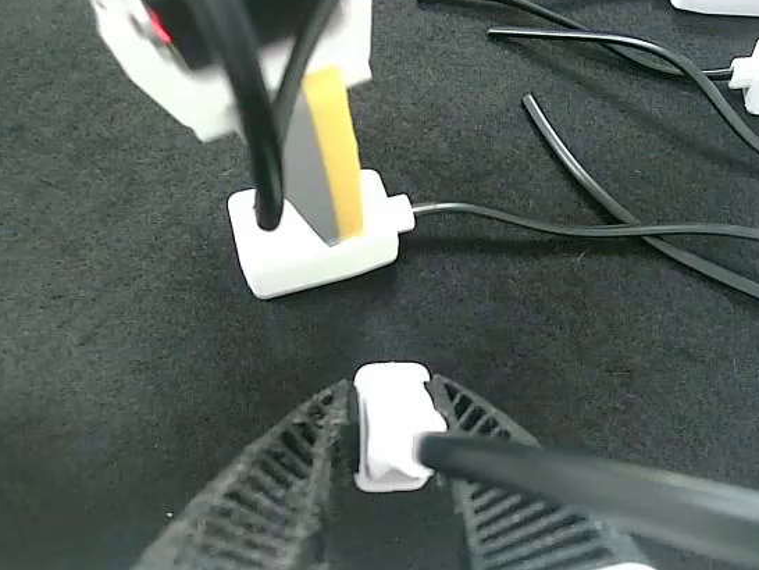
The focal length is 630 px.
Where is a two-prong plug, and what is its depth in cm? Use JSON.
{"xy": [387, 448], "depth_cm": 11.8}
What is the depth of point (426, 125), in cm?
23.4
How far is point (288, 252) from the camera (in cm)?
19.0
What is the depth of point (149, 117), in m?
0.22
